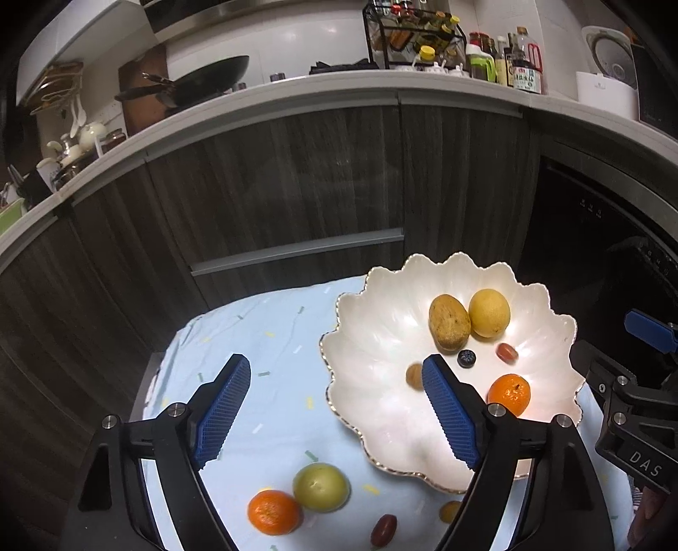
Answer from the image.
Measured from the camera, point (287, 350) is 32.0 centimeters away.
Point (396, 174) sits 54.0 centimeters from the camera.
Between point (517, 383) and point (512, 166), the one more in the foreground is point (517, 383).
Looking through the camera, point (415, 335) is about 30.6 centimeters away.
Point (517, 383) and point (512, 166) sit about 61.4 centimeters from each other.
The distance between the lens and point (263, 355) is 31.7 centimeters.
